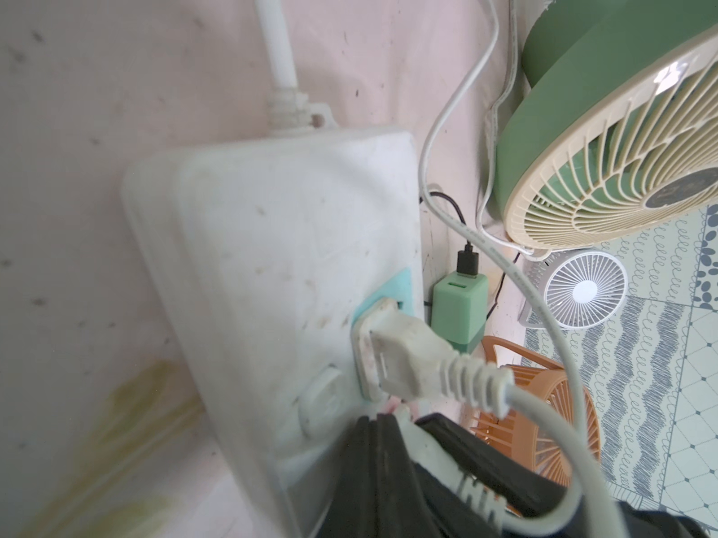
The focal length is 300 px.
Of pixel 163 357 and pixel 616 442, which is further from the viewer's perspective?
pixel 616 442

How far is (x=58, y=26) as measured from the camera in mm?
52

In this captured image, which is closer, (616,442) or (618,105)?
(618,105)

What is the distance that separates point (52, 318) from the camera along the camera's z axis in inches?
2.28

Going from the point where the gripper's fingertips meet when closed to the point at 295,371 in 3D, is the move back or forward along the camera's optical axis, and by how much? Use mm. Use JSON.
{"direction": "back", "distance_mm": 24}

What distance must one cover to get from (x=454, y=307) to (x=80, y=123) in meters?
0.173

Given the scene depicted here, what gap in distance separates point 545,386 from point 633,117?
0.199m

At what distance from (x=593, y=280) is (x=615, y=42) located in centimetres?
37.9

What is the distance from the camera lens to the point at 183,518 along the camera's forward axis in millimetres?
85

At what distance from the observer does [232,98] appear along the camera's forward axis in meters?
0.073

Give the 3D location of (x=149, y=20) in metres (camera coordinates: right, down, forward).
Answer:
(-0.040, -0.045, 0.060)

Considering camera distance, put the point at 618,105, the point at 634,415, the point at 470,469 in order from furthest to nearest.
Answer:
the point at 634,415
the point at 618,105
the point at 470,469

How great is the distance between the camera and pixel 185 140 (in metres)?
0.068

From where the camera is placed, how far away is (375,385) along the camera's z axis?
3.73 inches

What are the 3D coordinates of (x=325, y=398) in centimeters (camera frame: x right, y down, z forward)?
(-0.8, 3.1, 7.9)

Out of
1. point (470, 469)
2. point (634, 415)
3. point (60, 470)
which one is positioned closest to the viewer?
point (60, 470)

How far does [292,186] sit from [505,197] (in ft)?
0.670

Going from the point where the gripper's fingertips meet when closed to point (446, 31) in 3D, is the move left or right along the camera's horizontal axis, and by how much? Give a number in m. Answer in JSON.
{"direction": "right", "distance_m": 0.037}

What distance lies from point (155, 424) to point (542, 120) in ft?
0.733

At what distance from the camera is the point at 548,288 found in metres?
0.434

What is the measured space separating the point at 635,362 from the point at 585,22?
22.50 inches

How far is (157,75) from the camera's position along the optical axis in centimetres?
6.2

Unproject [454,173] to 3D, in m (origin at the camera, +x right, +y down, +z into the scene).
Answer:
(0.058, -0.054, 0.178)

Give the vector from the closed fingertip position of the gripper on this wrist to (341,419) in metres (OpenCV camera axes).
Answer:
(-0.011, -0.009, -0.010)

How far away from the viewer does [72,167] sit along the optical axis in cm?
5.6

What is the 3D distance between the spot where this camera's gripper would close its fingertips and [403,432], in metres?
0.010

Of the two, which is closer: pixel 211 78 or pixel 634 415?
pixel 211 78
